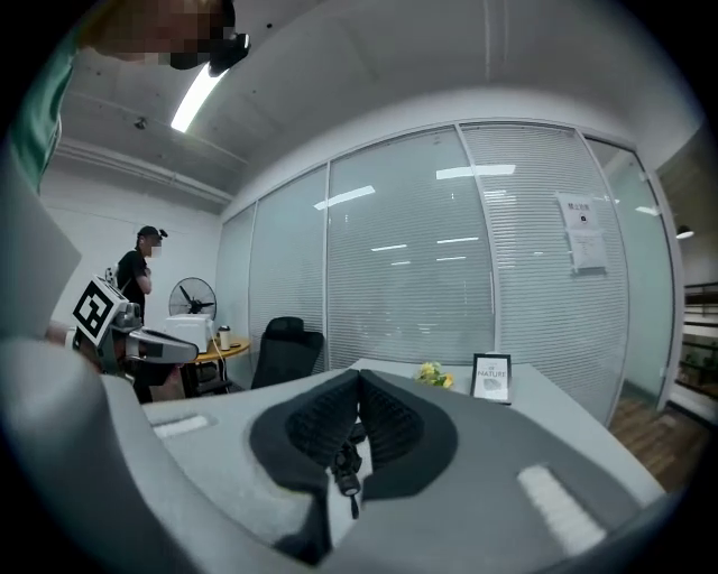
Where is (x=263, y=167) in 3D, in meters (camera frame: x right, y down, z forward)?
(-1.422, -1.705, 1.946)

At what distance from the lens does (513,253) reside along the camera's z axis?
2.476 feet

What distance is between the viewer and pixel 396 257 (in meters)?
1.052

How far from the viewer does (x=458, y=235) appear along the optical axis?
35.31 inches

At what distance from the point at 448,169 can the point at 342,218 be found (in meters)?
0.837

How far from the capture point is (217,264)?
226.8 cm

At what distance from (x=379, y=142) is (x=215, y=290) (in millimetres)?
2953

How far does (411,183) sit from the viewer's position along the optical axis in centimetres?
104.4

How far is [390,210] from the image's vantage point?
1094 mm

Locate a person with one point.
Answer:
[140, 269]

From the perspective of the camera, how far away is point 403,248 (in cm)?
103.7

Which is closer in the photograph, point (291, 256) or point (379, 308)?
point (379, 308)

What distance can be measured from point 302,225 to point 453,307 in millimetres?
1364

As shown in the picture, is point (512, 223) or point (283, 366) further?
point (283, 366)

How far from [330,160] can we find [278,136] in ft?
5.148

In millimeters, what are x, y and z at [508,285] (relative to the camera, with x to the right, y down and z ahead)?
(807, -2, 759)

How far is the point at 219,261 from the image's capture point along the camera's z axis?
2.229 metres

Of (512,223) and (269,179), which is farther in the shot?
(269,179)
